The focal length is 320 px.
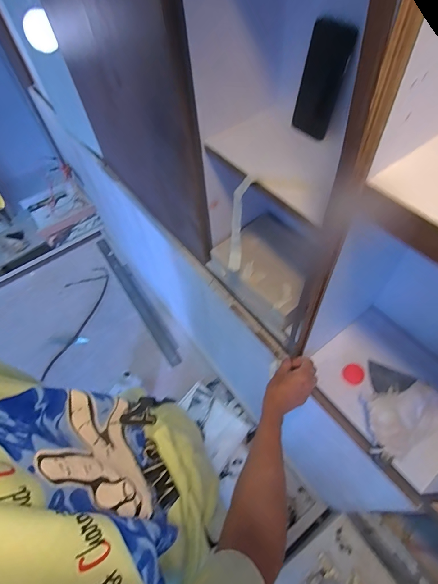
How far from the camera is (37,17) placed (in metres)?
1.399

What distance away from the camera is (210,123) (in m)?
0.700

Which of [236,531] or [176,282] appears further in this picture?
[176,282]

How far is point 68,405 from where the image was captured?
277mm

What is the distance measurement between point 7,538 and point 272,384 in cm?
51.0

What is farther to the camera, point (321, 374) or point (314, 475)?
point (314, 475)

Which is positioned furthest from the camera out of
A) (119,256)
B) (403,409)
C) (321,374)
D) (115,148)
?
(119,256)

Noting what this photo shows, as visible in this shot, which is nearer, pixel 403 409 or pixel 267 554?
pixel 267 554

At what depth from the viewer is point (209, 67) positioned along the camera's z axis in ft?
2.058

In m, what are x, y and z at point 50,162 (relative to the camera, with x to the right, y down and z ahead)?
(-0.973, -0.747, 1.867)

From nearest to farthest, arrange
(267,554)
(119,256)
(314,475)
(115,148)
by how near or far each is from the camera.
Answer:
(267,554), (314,475), (115,148), (119,256)

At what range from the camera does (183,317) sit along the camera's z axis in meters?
1.614

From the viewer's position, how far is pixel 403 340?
2.484 feet

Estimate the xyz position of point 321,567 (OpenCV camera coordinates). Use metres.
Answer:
(0.298, 0.796, 0.937)

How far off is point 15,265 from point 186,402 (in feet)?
4.540

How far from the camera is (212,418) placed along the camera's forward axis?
136.8 centimetres

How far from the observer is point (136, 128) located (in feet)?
2.901

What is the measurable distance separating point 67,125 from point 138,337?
1156mm

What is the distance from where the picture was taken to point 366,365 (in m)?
0.706

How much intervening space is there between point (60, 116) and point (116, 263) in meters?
0.804

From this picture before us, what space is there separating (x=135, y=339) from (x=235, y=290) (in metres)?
0.965

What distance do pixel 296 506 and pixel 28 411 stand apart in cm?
125.5

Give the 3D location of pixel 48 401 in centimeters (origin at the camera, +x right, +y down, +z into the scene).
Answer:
(-13.5, 8.6, 25.6)
